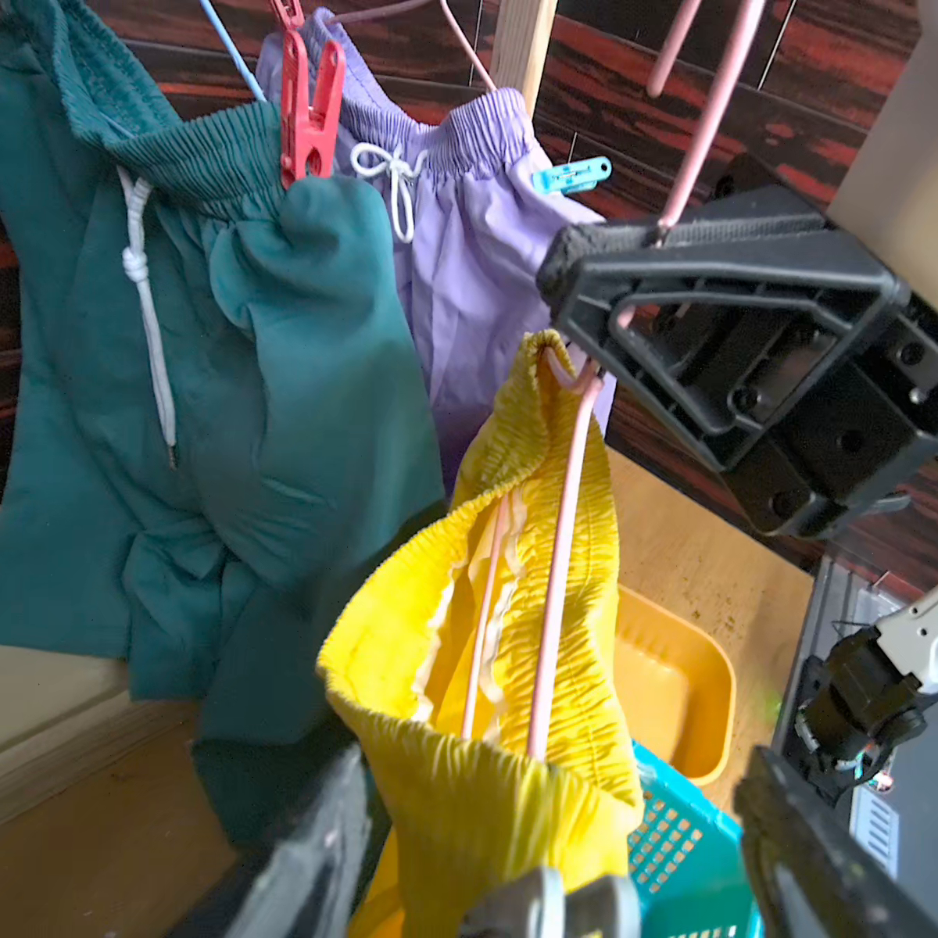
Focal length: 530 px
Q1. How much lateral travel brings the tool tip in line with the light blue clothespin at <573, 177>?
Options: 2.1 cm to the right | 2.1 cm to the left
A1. 2.1 cm to the right

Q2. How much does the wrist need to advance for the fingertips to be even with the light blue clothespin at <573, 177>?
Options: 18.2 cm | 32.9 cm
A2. 32.9 cm

